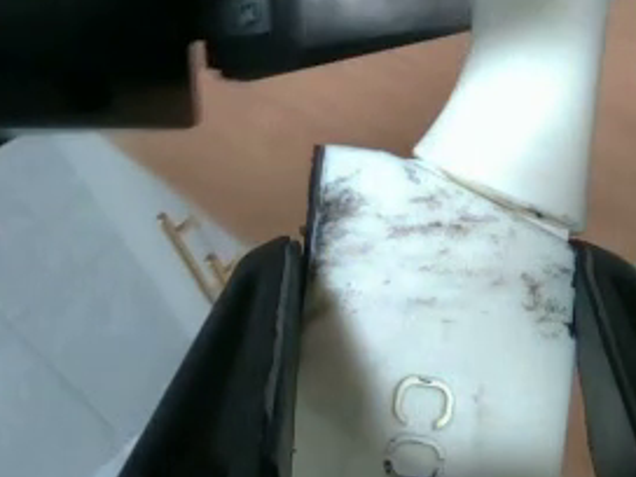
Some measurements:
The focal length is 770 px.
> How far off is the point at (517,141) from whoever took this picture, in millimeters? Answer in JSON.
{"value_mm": 164}
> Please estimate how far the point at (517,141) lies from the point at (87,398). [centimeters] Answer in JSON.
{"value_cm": 119.6}
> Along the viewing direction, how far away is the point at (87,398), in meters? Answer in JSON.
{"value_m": 1.251}
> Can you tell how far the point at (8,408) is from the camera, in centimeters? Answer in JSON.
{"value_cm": 116.6}
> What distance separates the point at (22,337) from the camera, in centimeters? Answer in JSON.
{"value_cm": 113.1}
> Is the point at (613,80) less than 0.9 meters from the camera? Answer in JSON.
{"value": true}
